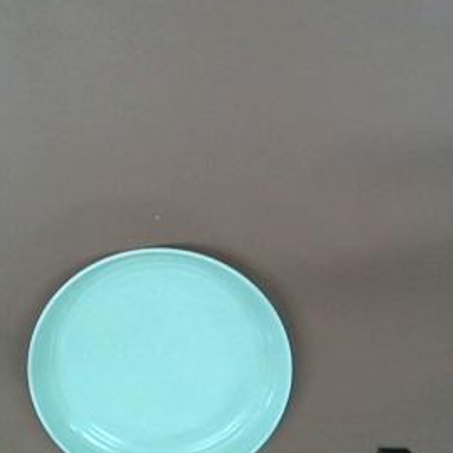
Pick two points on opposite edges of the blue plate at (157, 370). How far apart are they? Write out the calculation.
True span ≈ 19.8 cm
Edge pixels: (29, 368), (291, 368)
Span in the image = 291 - 29 = 262 px
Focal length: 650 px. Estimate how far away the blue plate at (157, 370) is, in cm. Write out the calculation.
Depth = focal length · true span / span in the image = 650 · 19.8 / 262 = 49.1 cm
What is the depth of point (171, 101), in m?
0.46
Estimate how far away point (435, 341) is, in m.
0.51
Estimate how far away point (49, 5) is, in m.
0.45
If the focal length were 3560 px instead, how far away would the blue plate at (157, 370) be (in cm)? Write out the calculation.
Depth = focal length · true span / span in the image = 3560 · 19.8 / 262 = 269.0 cm
